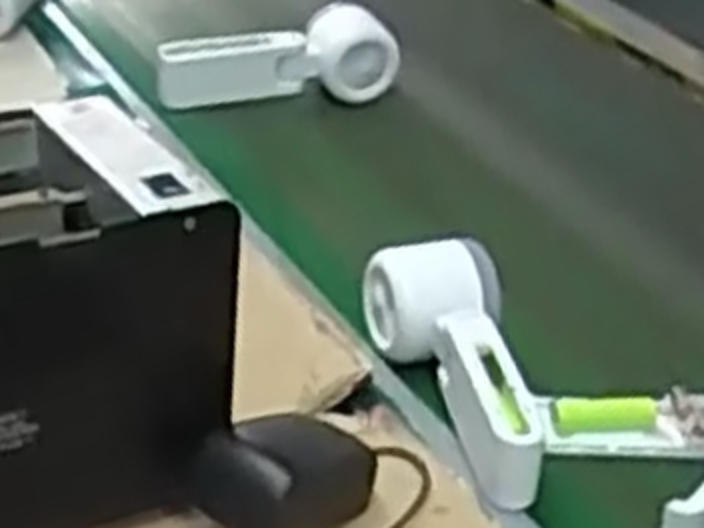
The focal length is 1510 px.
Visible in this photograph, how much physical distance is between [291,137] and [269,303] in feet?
1.141

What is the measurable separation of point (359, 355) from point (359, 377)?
0.031 m

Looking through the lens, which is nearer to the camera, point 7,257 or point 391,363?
point 7,257

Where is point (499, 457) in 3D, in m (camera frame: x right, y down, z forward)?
(0.065, 0.087, 0.689)

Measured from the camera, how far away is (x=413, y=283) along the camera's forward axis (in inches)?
32.42

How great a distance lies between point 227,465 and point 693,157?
0.728 meters

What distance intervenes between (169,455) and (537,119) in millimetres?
802

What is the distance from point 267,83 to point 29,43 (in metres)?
0.219

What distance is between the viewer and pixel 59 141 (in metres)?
0.703

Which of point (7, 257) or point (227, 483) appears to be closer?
point (7, 257)

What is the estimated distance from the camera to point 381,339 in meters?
0.831

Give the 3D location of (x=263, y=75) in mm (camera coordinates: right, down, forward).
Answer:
(-71, -150, 1190)

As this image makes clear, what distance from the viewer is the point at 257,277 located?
86.5 cm

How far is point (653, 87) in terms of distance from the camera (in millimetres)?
1375

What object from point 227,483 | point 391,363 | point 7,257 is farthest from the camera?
point 391,363

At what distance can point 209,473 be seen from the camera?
0.650 metres

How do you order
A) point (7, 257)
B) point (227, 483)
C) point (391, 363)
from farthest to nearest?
point (391, 363), point (227, 483), point (7, 257)

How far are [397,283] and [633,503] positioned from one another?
0.170 meters

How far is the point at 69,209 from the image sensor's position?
660 millimetres

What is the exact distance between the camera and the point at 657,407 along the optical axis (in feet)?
2.590

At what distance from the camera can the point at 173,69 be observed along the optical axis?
3.894 feet

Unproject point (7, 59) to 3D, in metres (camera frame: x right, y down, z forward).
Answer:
(-0.288, -0.171, 1.235)
